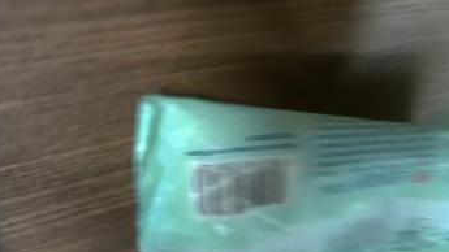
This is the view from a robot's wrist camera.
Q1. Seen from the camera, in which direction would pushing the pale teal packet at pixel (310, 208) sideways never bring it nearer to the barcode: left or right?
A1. right

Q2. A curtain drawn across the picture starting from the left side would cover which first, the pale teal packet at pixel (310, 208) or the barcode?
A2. the barcode

